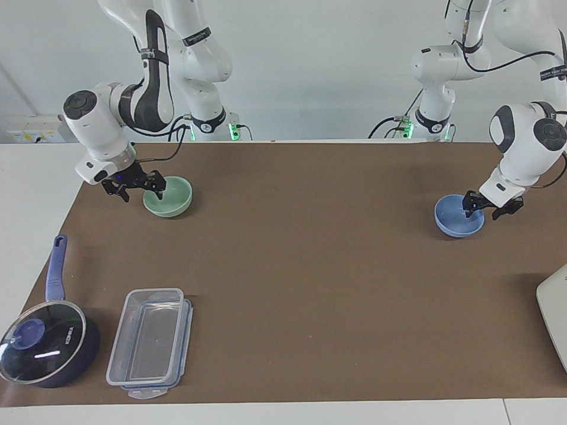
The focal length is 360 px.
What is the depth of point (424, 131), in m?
1.336
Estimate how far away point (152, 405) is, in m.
0.775
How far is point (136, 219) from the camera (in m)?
1.050
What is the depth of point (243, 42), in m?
1.593
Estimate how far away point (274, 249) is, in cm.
100.0
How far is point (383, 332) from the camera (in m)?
0.878
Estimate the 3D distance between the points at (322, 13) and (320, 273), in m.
1.124
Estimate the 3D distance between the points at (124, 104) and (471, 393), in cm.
98.9
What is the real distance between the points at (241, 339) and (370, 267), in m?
0.375
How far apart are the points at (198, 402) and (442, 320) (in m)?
0.592
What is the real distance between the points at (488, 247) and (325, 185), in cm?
50.5
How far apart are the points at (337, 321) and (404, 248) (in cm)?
28.4
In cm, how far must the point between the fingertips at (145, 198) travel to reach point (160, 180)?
10.8
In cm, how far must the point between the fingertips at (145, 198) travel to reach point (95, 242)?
17.8
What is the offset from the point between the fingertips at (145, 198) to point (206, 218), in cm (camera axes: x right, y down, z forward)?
16.7, 5.9, 2.2
